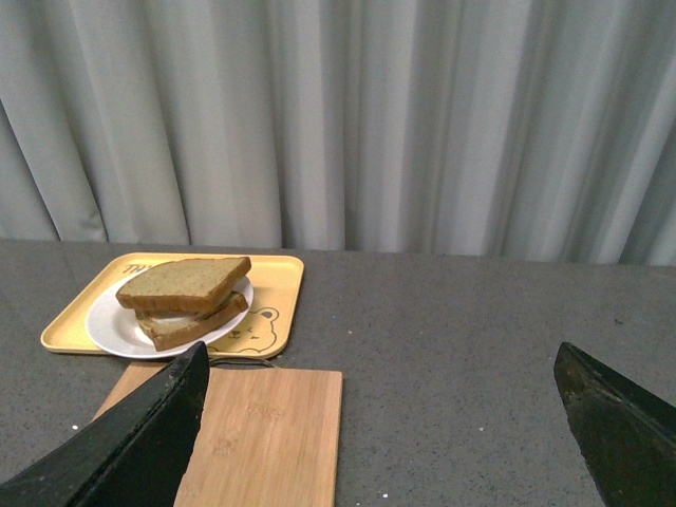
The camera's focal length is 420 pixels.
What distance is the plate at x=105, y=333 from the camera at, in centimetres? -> 49.5 cm from the camera.
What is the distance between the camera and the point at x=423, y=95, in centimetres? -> That's 60.8 cm.
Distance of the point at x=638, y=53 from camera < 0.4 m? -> No.
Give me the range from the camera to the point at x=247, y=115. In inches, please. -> Around 24.1 in.
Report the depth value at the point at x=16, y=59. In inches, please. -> Around 22.7 in.
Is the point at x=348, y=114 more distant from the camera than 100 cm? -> No.
